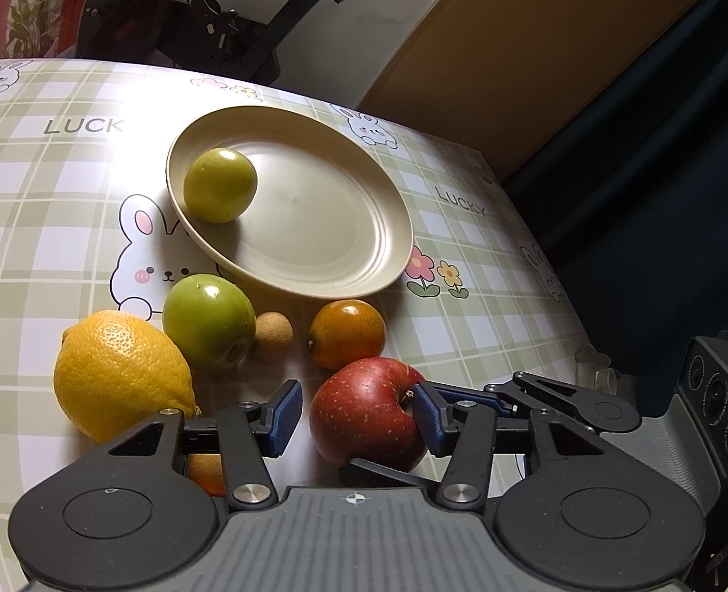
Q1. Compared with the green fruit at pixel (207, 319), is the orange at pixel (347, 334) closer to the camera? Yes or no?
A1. No.

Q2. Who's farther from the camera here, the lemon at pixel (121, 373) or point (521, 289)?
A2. Point (521, 289).

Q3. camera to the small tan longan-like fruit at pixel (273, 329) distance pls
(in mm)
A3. Approximately 181 mm.

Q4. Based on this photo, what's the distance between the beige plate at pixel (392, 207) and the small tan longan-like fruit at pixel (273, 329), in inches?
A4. Approximately 6.7 in.

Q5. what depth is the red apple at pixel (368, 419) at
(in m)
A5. Approximately 0.140 m.

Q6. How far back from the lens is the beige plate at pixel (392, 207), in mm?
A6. Approximately 302 mm.

